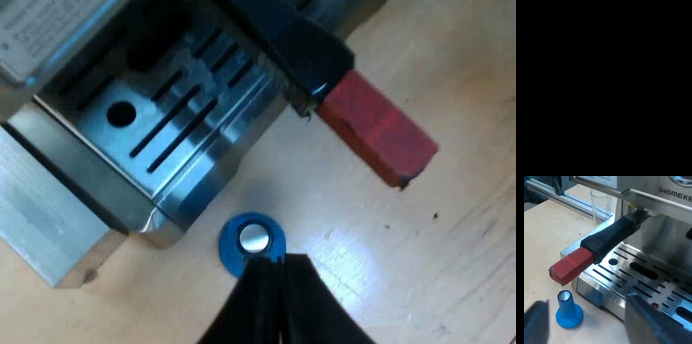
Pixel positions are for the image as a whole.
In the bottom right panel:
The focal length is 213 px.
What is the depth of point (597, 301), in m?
0.390
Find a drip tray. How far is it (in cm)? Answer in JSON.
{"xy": [643, 277], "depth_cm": 38.1}
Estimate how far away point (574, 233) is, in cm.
58.7
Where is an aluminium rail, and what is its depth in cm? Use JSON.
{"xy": [562, 199], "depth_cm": 67.8}
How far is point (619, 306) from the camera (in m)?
0.353
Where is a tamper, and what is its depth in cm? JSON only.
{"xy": [569, 311], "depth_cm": 36.4}
